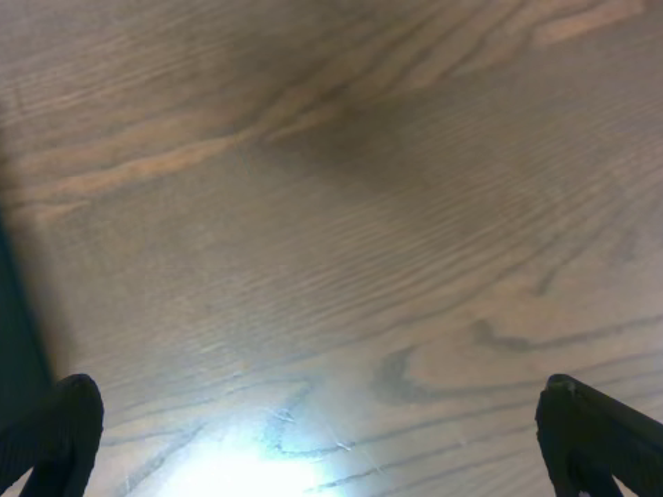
What's the distance between the point at (402, 468) and the point at (167, 383) (mm)?
177
Along the viewing direction, how far away is the point at (167, 383) (mm)?
316
Guess how far the point at (404, 460) is from the lens. I need it in mm.
317
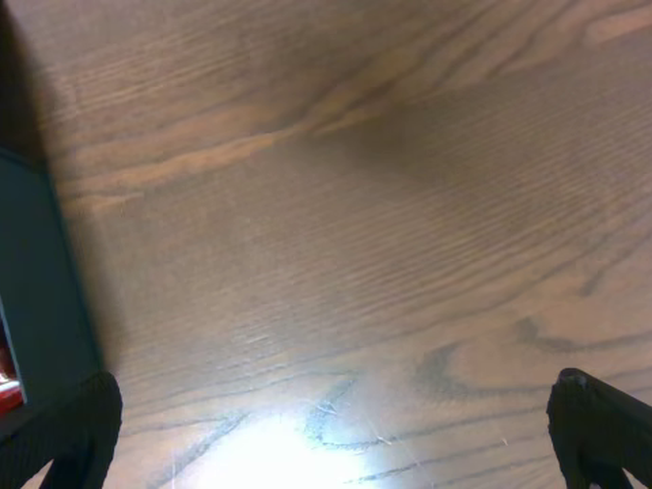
What's the distance between the point at (326, 146) and the point at (524, 106) (mm)?
155
Along the viewing direction, how far away is the point at (266, 261) (mm)?
330
Guess how far the point at (345, 337) is from the lens. I need it in mm.
322
